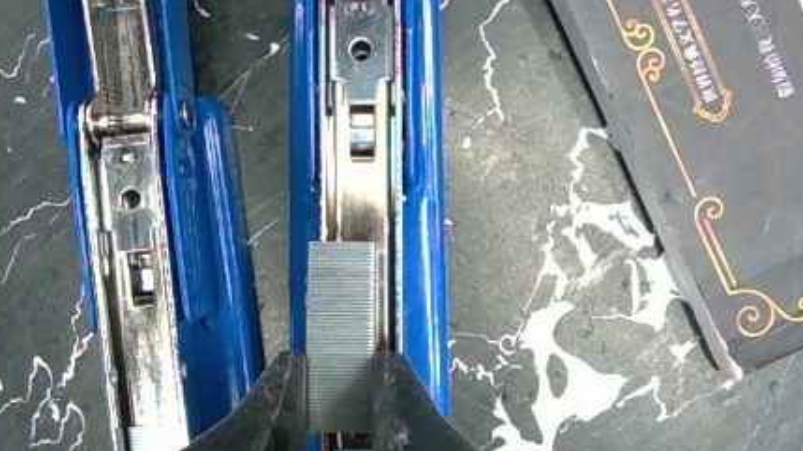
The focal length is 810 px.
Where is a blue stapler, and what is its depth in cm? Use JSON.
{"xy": [146, 135], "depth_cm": 15.7}
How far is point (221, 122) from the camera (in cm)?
17.7
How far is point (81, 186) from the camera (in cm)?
15.7
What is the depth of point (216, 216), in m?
0.175
